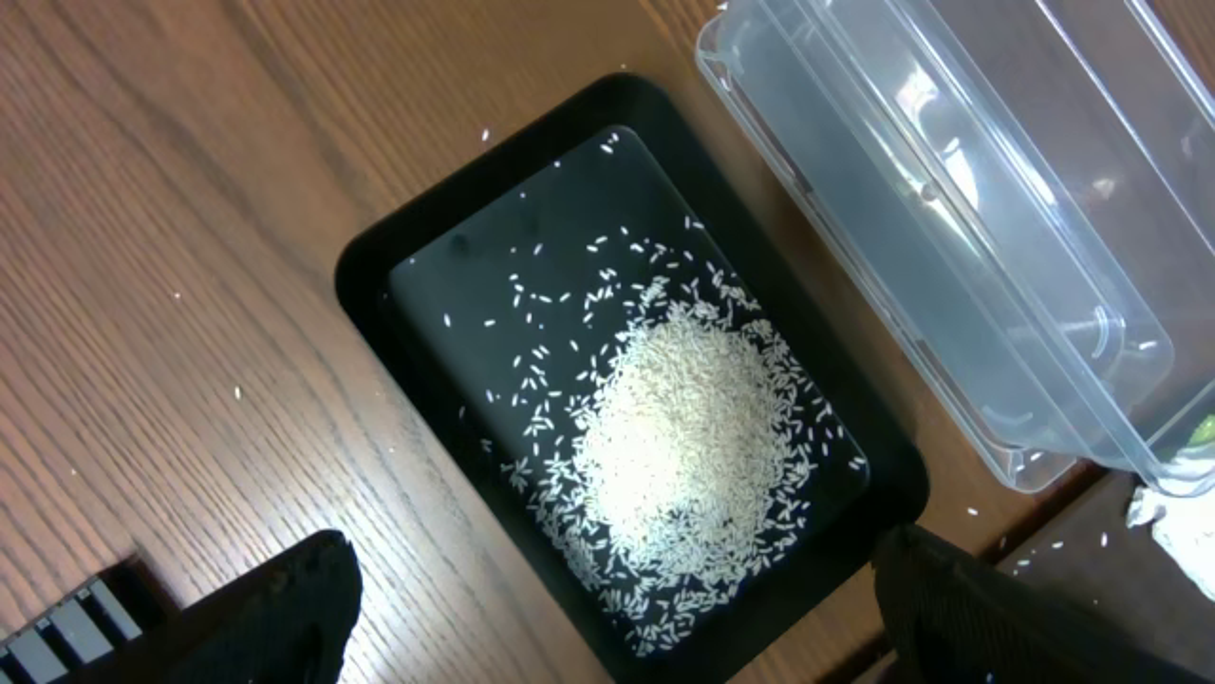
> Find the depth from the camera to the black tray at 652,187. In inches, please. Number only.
13.4
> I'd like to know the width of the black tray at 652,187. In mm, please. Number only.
195
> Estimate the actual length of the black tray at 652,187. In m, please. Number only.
0.293
